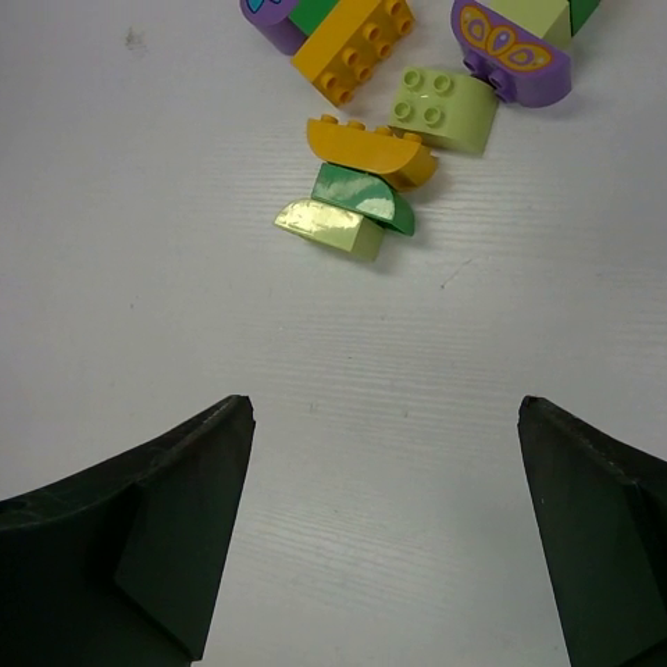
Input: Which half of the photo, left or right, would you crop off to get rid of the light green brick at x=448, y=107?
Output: Right
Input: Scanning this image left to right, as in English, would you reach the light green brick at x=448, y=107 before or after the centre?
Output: After
